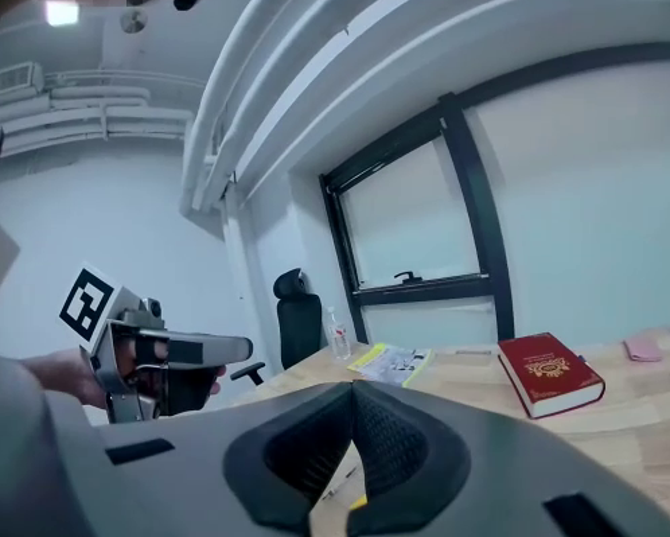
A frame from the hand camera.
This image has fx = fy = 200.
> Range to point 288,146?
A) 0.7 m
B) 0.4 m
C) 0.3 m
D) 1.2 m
D
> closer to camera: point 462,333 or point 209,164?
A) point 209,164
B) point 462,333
B
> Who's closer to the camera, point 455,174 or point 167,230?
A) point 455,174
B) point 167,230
A
